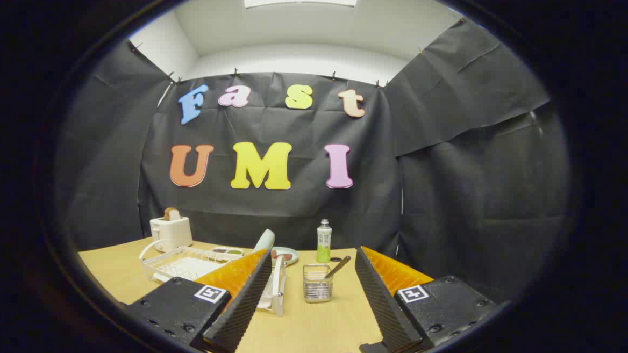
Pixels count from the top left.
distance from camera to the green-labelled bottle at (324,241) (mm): 639
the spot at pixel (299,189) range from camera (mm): 951
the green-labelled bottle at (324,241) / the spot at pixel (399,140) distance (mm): 866
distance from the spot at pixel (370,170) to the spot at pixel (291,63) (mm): 1224
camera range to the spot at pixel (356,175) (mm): 1023
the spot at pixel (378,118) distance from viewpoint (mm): 1117
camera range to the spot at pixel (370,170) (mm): 1039
